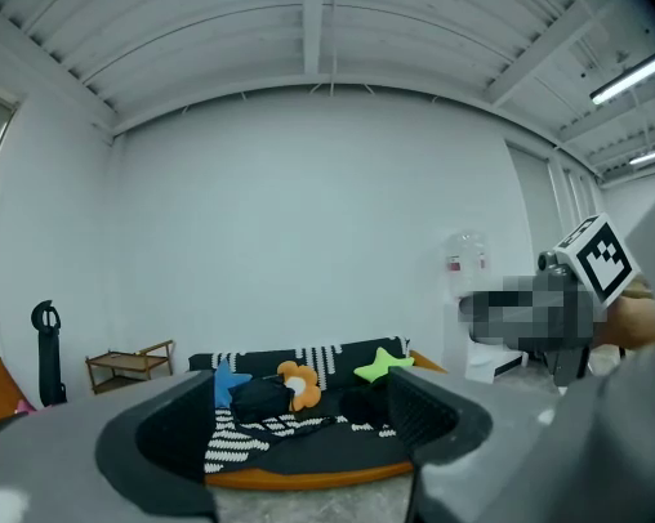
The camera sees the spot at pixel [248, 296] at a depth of 4 feet.
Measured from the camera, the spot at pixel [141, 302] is 4 feet away.
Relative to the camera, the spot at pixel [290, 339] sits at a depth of 4 feet.
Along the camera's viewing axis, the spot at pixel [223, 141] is 4 feet out.
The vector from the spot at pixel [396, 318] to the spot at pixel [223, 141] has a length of 6 feet.
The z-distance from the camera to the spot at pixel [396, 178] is 5 feet.
